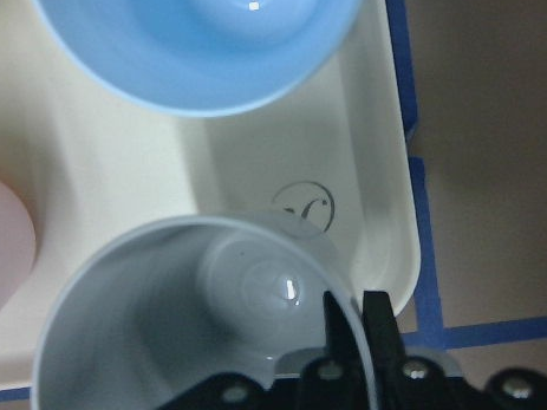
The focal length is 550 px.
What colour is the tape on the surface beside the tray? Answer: The tape is blue.
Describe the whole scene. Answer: A black gripper is at the rim of a pale grey cup in the foreground. Behind it is a cream tray with a round logo, holding a light blue bowl or cup, and part of a pink item shows at the left edge. The tray sits on a brownish surface marked with strips of blue tape.
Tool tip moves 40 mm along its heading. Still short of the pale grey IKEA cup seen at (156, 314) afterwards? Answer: No.
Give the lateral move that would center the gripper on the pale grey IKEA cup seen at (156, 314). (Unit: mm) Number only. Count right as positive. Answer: -64
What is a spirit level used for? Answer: A spirit level is used to check whether a surface is perfectly horizontal or vertical.
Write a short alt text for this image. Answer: A robot gripper at the rim of a cup, seen from above, with other pastel dishes on a tray.
